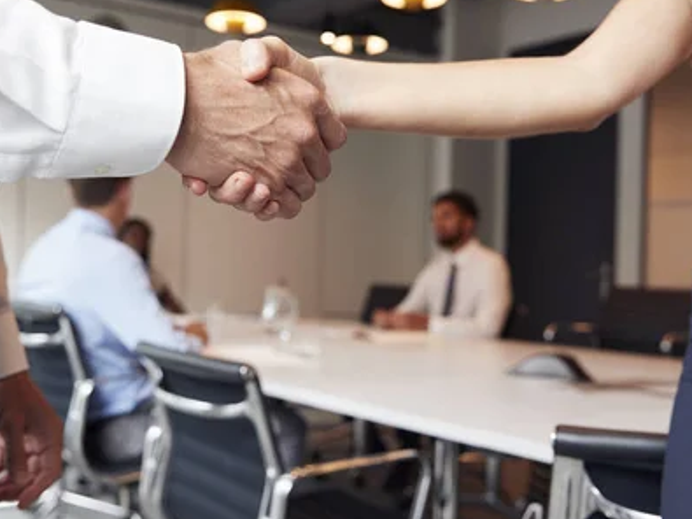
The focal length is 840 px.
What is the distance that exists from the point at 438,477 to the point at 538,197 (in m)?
4.87

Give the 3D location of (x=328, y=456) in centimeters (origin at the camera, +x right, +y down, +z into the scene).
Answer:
(-10, 108, 466)

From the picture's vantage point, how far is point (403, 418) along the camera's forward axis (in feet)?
5.67

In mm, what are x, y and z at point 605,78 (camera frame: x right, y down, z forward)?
(285, -200, 942)

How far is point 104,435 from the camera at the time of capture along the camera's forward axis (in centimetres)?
270

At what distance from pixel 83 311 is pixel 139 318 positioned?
0.20 metres

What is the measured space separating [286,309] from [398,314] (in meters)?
0.89

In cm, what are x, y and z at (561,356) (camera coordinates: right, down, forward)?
(58, 26, 233)

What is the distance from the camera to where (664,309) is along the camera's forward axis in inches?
151

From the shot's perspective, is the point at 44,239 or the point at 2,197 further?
the point at 2,197

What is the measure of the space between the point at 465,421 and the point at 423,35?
611 cm

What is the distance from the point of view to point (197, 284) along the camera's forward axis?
258 inches

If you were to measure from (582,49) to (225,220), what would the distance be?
5.86m

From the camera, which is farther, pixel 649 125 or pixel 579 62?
pixel 649 125

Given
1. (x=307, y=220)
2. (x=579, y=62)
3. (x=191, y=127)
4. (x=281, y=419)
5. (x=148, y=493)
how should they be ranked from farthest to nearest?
(x=307, y=220) → (x=281, y=419) → (x=148, y=493) → (x=579, y=62) → (x=191, y=127)

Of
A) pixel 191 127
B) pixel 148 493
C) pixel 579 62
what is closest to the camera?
pixel 191 127

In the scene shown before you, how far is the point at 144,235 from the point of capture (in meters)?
5.36

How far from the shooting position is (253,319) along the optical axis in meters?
4.38

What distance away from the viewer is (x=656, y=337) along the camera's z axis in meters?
3.79

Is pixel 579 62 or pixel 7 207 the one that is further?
pixel 7 207

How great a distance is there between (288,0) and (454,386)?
535 cm

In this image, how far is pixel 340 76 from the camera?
100 centimetres

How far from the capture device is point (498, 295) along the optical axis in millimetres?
4474
